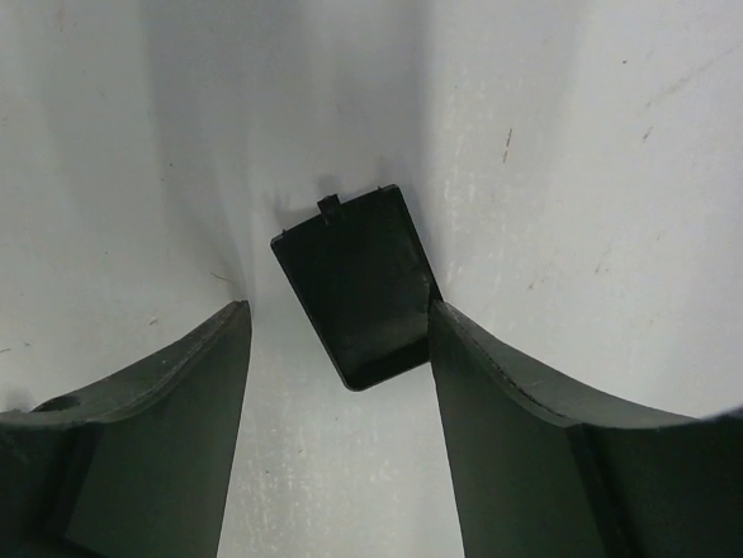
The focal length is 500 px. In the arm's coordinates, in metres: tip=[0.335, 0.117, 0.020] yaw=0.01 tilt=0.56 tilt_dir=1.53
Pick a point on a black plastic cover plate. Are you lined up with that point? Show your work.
Black plastic cover plate: pixel (355, 265)
Spot straight below the gripper: (338, 309)
Gap right in the picture ≈ 0.005 m
Gap up in the picture ≈ 0.014 m
Picture right, in the arm's axes = (cos(yaw), sin(yaw)) = (cos(0.01), sin(0.01)) = (1.000, 0.010)
Picture up, in the arm's axes = (-sin(yaw), cos(yaw)) = (-0.010, 1.000)
Move = gap right × picture right + gap up × picture up = 0.005 × (1.000, 0.010) + 0.014 × (-0.010, 1.000) = (0.005, 0.014) m
New position = tip + move = (0.335, 0.117) + (0.005, 0.014) = (0.340, 0.131) m
Length of the move = √(0.005² + 0.014²) = 0.015 m
Lined up (within 0.02 m)? 0.015 < 0.02, so yes
